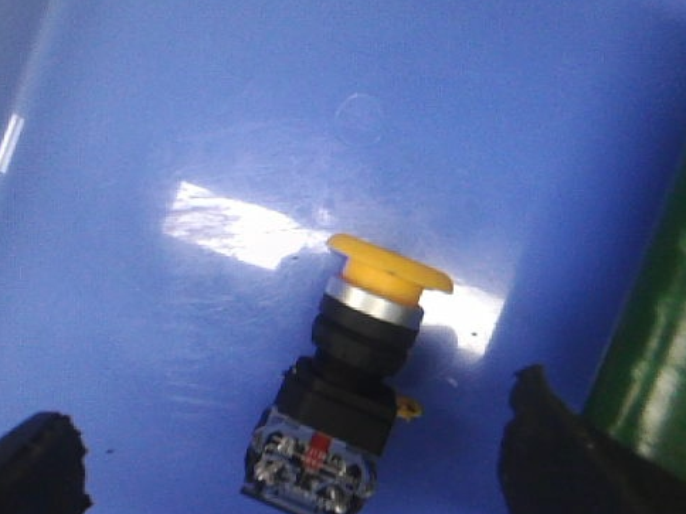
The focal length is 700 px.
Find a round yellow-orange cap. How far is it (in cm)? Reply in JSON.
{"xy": [376, 268], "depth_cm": 18.6}
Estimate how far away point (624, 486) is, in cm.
8.4
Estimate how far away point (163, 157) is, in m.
0.22
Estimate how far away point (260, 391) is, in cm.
22.2
